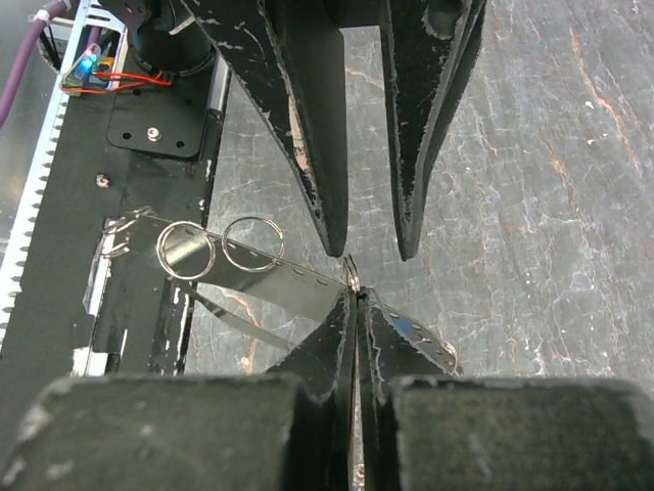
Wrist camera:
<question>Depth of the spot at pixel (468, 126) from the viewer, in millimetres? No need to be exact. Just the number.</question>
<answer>432</answer>
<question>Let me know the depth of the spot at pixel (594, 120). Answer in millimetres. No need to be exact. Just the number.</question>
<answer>464</answer>
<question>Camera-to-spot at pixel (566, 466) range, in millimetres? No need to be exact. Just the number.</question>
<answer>28</answer>
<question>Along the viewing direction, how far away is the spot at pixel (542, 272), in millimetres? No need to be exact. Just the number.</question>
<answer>404</answer>
